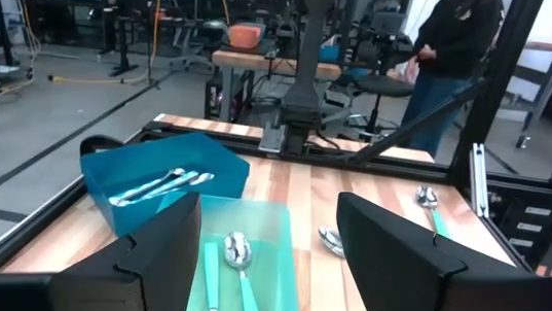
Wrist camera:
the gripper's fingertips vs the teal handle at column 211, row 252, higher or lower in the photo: higher
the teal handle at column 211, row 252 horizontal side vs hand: left
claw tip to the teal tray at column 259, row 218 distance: 40.2 centimeters
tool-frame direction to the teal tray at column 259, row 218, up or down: down
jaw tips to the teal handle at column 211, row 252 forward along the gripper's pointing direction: 29.8 centimeters
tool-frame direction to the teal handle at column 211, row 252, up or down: down
